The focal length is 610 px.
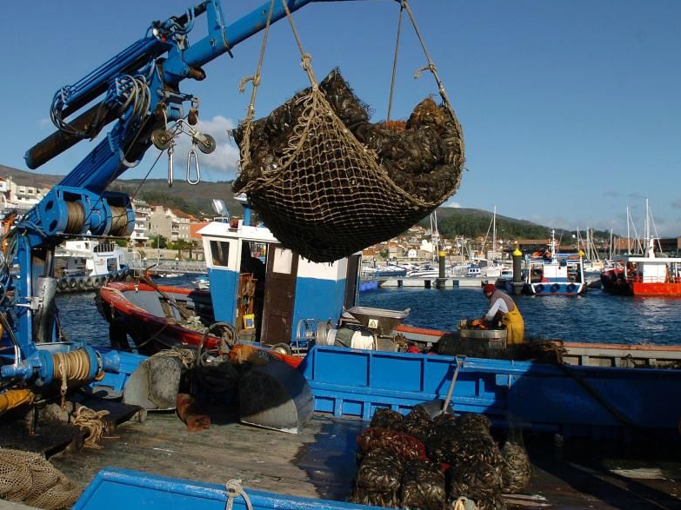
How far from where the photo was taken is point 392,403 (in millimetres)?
7401

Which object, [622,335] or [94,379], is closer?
[94,379]

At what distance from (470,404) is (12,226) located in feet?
18.0

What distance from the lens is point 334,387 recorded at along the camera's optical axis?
24.9 feet

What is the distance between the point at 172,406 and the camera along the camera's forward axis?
6.70 m

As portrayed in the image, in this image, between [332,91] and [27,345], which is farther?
[27,345]

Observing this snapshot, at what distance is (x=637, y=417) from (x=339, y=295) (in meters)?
5.53

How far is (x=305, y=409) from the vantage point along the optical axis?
21.9 ft

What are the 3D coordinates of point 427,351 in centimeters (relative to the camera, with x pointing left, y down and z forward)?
(-141, 157, 998)

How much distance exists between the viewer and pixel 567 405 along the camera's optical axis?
6.88 meters

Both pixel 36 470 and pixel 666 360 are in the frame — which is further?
pixel 666 360

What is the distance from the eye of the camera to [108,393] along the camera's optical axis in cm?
747

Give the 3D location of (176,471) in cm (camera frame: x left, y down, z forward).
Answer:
(141, 186, 523)

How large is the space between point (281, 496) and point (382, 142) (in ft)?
7.58

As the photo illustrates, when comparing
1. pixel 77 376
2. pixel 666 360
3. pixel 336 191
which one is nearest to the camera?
pixel 336 191

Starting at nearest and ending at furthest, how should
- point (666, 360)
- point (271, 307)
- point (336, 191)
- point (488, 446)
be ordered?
point (336, 191)
point (488, 446)
point (666, 360)
point (271, 307)

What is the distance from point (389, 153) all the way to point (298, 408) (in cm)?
344

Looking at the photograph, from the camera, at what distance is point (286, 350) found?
900 centimetres

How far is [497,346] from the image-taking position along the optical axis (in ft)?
26.4

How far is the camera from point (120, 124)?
20.2 feet

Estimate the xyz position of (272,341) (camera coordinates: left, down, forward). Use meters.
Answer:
(1.21, 1.55, 10.89)

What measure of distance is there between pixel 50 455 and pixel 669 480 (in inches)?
219

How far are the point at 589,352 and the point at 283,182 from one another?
7040 millimetres
